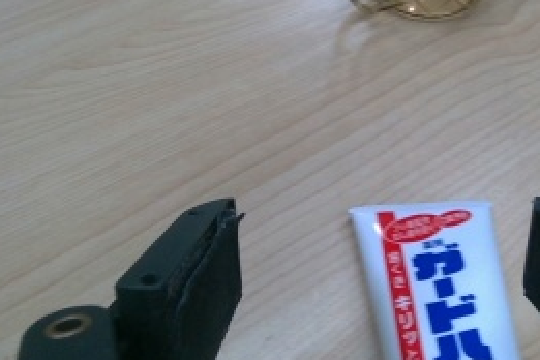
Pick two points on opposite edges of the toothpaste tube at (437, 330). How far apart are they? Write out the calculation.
Physical size: about 4.7 cm
Edge pixels: (382, 342), (509, 315)
Size in the image = sqrt((509 - 382)^2 + (342 - 315)^2) = 130 px
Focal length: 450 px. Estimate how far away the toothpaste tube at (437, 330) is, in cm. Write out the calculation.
Depth = focal length * physical size / size in the image = 450 * 4.7 / 130 = 16.3 cm
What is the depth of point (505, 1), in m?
0.264
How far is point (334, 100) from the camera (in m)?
0.228
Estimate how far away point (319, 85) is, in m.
0.233
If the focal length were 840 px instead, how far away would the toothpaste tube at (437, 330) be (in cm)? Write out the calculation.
Depth = focal length * physical size / size in the image = 840 * 4.7 / 130 = 30.4 cm
